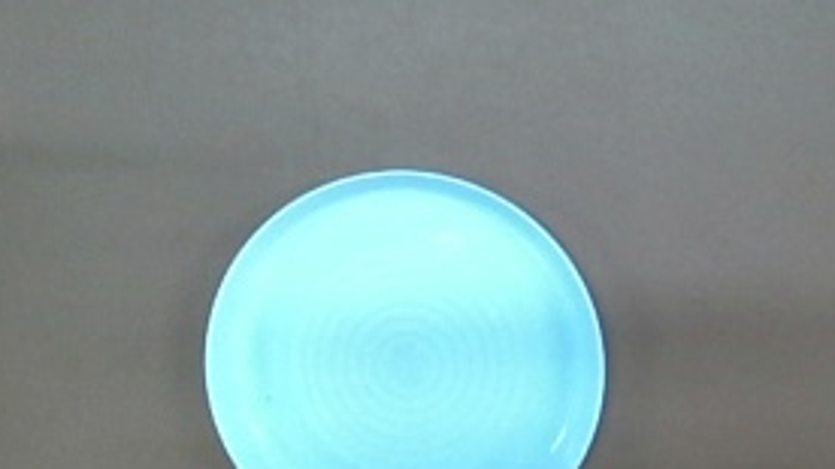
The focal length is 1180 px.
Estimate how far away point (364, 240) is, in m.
0.545
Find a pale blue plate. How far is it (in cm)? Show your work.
Pixel: (403, 340)
Opposite edges: (207, 367), (603, 367)
Span in the image = 603 - 207 = 396 px
Real span: about 18.7 cm
Depth = focal length * real span / span in the image = 1180 * 18.7 / 396 = 55.7 cm
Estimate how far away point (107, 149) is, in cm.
53.9
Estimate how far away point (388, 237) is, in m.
0.544
